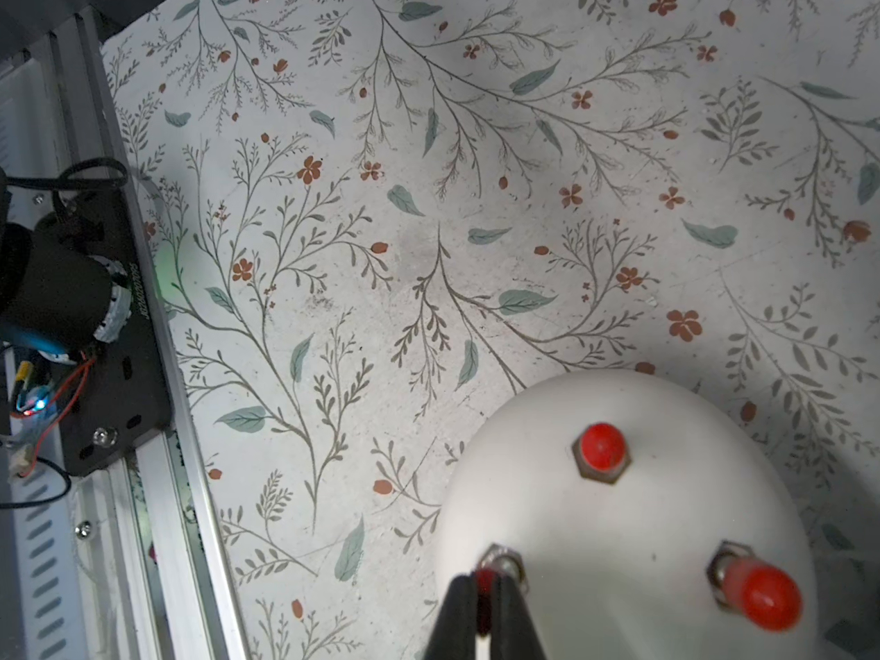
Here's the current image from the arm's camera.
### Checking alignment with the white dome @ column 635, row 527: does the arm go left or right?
Compared with the jaws, the white dome @ column 635, row 527 is off to the right.

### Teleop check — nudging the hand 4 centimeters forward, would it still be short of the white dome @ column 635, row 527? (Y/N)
N

